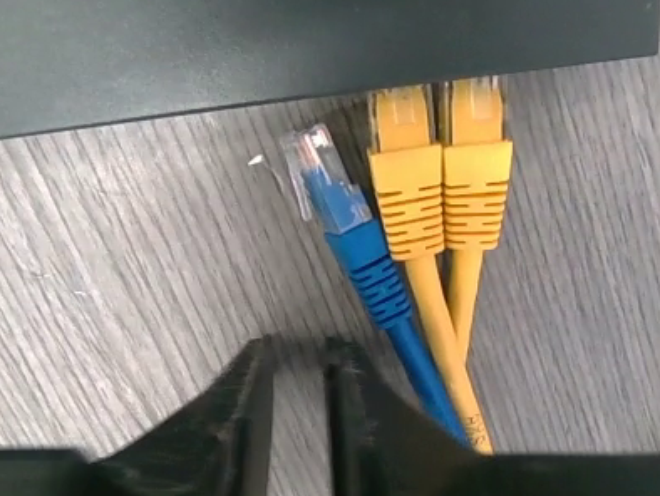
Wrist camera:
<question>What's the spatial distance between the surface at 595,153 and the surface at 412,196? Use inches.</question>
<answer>1.7</answer>
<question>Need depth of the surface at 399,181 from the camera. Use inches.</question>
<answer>4.9</answer>
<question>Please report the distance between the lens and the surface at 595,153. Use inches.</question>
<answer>5.5</answer>
